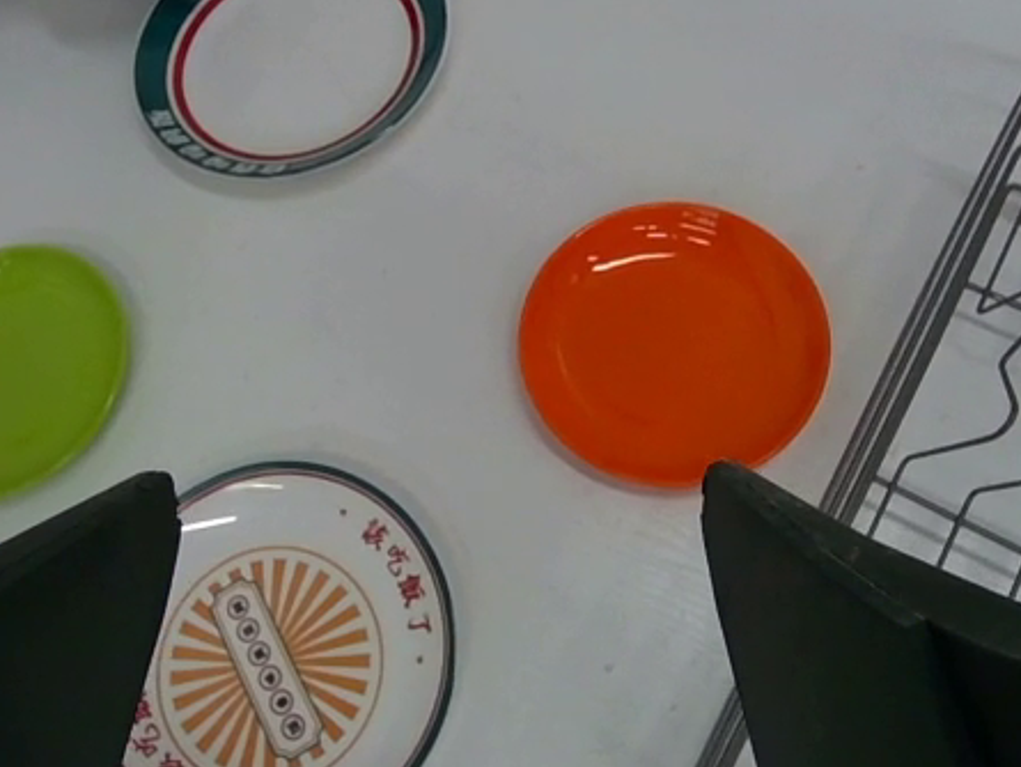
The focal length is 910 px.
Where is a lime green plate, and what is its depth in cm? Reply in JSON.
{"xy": [1, 370], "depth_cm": 50.8}
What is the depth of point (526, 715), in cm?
41.1
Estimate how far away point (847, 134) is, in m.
0.492
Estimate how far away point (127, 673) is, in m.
0.126
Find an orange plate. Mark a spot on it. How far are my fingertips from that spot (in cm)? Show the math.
Where the fingertips would meet: at (438, 486), depth ≈ 14.9 cm
Orange plate: at (675, 341), depth ≈ 45.8 cm
Forward = object depth − fingertip depth = 45.8 − 14.9 = 30.9 cm
Right of the fingertips ≈ 10.9 cm
Down from the fingertips ≈ -3.3 cm
Total distance = √(forward² + right² + down²) = √(30.9² + 10.9² + (-3.3)²) = 32.9 cm
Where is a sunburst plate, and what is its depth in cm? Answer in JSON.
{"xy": [283, 651], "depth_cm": 43.2}
